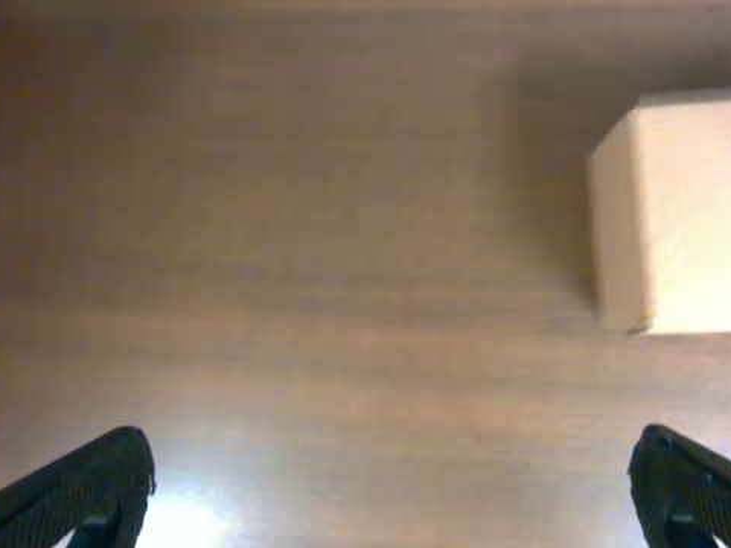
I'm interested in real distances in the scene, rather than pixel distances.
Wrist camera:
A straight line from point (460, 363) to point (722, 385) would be 199 mm long.
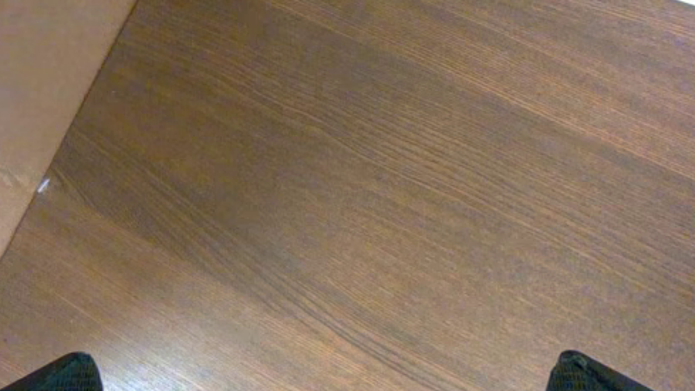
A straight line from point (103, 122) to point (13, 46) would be 107 mm long.
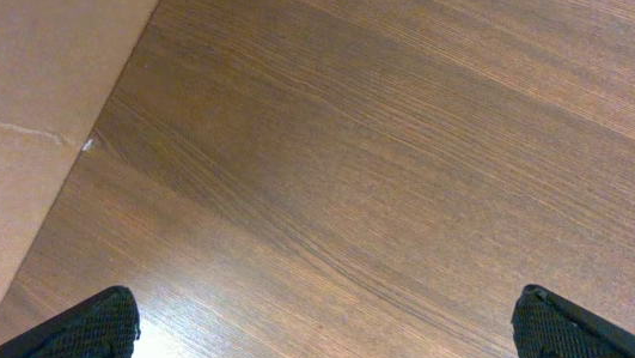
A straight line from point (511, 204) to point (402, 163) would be 122 mm long.
